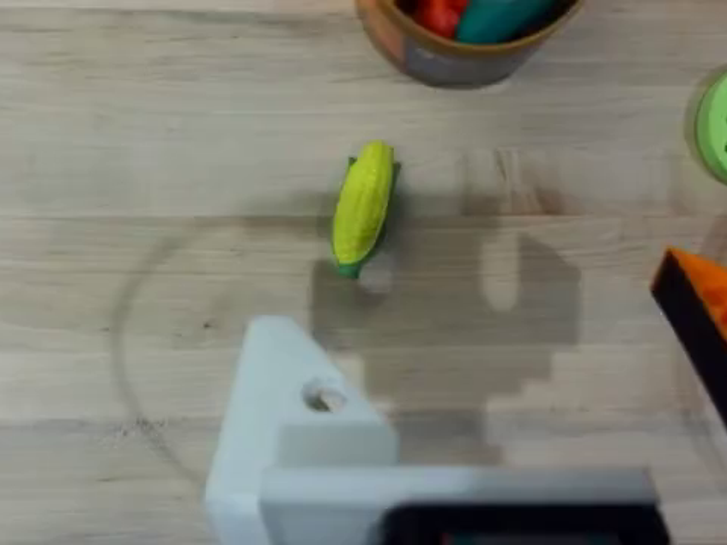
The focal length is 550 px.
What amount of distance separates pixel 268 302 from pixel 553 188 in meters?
0.222

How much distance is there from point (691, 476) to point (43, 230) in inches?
19.02

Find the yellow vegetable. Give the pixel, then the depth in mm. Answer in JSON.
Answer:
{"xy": [365, 205], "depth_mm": 344}

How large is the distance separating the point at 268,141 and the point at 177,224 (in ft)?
0.286

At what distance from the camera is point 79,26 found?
411mm

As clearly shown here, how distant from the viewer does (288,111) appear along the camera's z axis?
40.6 cm

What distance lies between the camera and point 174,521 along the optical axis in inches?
14.61

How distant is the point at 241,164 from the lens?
15.77 inches

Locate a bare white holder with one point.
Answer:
(296,441)

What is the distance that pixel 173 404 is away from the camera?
381 millimetres

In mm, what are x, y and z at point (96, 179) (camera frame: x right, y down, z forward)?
(-186, -65, 398)

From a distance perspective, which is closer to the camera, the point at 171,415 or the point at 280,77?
the point at 171,415

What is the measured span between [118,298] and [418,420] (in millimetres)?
222

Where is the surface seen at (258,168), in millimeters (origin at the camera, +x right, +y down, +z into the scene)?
(-75, -74, 400)

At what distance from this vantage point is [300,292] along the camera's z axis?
39.0cm

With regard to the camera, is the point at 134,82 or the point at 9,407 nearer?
the point at 9,407

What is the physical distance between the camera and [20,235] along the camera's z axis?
39.3 centimetres

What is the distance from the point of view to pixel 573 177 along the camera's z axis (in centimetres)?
40.2
